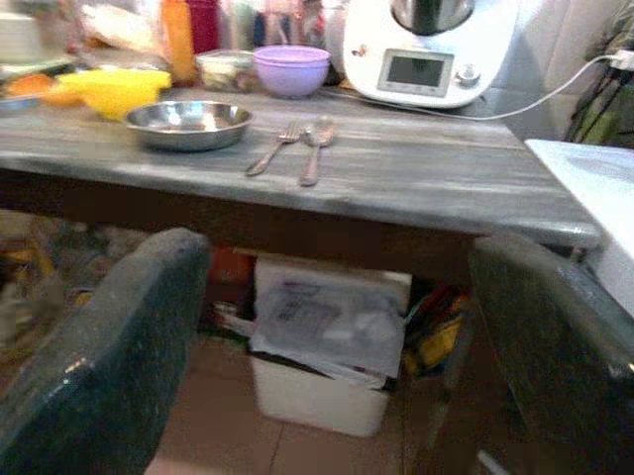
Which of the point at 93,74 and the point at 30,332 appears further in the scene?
the point at 30,332

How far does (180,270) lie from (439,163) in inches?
18.03

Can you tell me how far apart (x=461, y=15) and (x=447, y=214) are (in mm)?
533

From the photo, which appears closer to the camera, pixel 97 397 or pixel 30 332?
pixel 97 397

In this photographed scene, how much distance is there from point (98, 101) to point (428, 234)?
1.547 feet

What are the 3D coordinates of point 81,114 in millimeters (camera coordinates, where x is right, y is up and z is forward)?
(-344, 171, 588)

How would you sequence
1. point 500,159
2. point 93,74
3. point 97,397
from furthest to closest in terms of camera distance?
point 93,74 → point 500,159 → point 97,397

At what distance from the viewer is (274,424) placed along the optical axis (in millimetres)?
971

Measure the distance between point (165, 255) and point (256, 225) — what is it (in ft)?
1.161

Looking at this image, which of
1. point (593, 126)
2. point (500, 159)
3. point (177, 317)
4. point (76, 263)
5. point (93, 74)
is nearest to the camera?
point (177, 317)

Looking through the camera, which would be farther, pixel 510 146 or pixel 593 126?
pixel 593 126

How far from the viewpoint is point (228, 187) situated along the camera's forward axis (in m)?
0.407

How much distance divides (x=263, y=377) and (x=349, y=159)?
2.068 ft

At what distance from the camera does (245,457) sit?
2.937ft

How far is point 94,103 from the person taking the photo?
0.553 metres

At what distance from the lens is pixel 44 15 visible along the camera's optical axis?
939mm

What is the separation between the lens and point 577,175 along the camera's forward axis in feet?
1.665

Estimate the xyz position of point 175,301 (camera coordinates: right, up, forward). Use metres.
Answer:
(-0.027, -0.014, 0.078)

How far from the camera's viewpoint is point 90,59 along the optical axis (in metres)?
0.688

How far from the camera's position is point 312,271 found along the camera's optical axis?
3.247 feet

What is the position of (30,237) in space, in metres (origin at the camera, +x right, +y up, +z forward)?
(-0.731, -0.018, 1.026)

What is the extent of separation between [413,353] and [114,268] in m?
0.999

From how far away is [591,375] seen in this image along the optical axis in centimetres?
6.0
